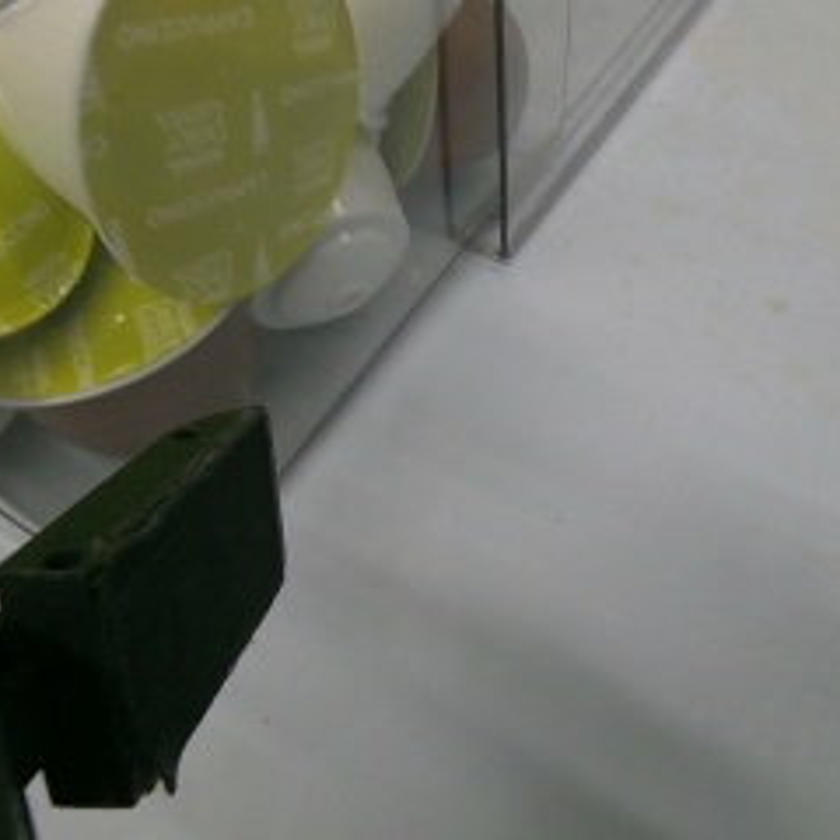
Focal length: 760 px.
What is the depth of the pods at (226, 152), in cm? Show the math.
Real size: about 4.7 cm
Edge pixels: (22, 152), (351, 152)
Size in pixels = 351 - 22 = 329 px
Distance from the camera = focal length * real size / size in pixels = 760 * 4.7 / 329 = 10.9 cm
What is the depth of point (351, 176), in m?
0.145
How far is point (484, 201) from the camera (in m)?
0.186
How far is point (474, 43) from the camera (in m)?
0.155
